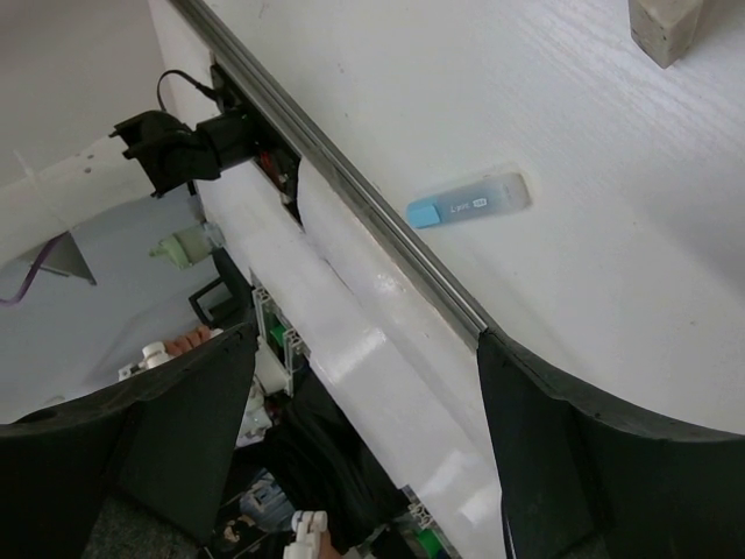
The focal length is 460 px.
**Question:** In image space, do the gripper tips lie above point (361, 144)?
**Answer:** No.

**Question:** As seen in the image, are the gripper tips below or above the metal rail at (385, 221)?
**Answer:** In the image, the gripper tips are below the metal rail at (385, 221).

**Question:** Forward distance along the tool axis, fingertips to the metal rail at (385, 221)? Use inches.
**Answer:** Estimated 10 in.

